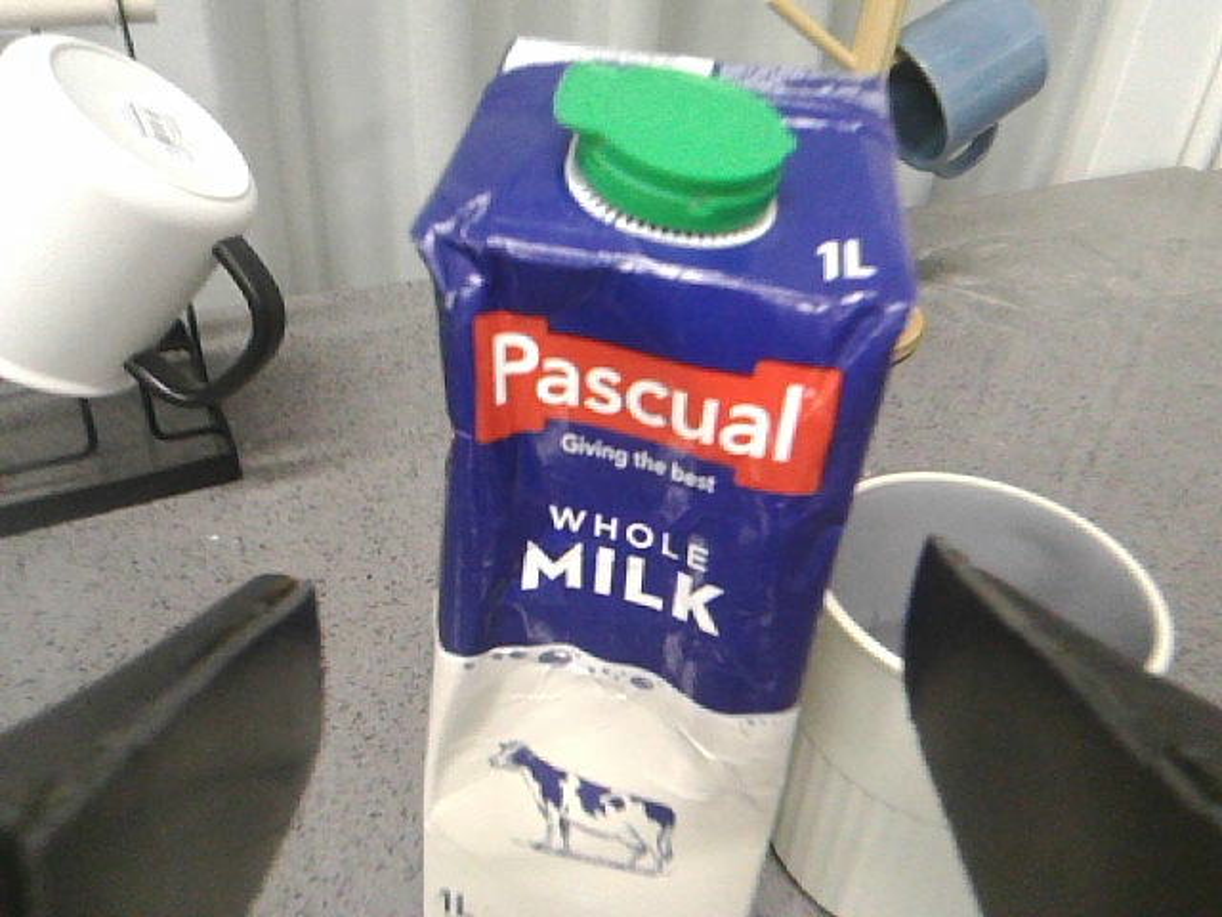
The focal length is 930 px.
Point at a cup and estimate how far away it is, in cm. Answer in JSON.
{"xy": [125, 186], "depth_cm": 28.6}
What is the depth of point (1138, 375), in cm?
50.7
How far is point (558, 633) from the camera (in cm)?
16.1
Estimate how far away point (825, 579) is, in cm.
15.1
